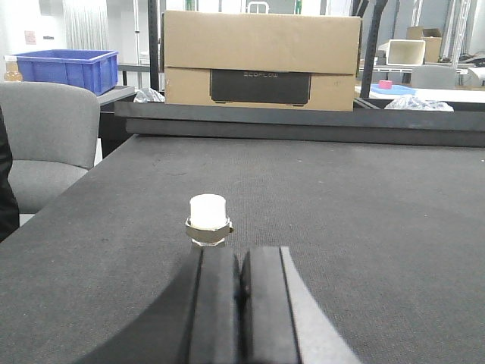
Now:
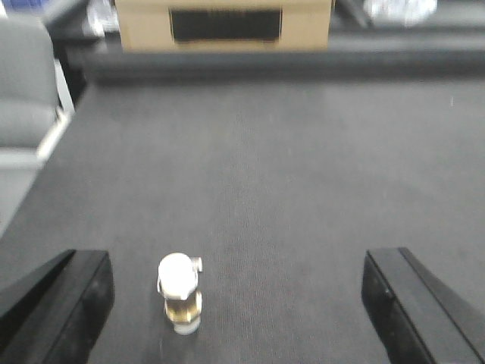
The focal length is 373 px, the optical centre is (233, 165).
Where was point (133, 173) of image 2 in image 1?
[163, 187]
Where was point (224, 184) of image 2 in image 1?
[254, 199]
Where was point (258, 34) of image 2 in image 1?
[288, 97]
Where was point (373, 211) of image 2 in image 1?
[415, 224]
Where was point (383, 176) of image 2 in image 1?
[422, 202]
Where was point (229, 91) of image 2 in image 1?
[259, 145]
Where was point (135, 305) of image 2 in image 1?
[154, 274]
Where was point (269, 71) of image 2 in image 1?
[298, 132]
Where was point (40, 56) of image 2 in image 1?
[87, 122]
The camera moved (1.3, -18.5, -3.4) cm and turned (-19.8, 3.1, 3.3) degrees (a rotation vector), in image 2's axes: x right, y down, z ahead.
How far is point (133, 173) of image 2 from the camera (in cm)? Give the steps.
Match in image 1: (163, 187)
Lens distortion: small
Corrected for the turn = (163, 187) rotated by (19.8, -3.1, -3.3) degrees = (136, 59)
Disparity in y = 59 - 173 = -114 px
Pixels from centre = 59 - 165 = -106 px
Depth = (focal length * move down - pixels from centre * move ahead) / disparity = (373 * (-18.5) - (-106) * (-3.4)) / (-114) = (-6900.5 - 360.4) / (-114) = -7260.9 / (-114) = 63.7 cm
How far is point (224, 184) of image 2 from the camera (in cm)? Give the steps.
Match in image 1: (254, 199)
Lens distortion: small
Corrected for the turn = (254, 199) rotated by (19.8, -3.1, -3.3) degrees = (232, 67)
Disparity in y = 67 - 184 = -117 px
Pixels from centre = 67 - 165 = -98 px
Depth = (focal length * move down - pixels from centre * move ahead) / disparity = (373 * (-18.5) - (-98) * (-3.4)) / (-117) = (-6900.5 - 333.2) / (-117) = -7233.7 / (-117) = 61.8 cm
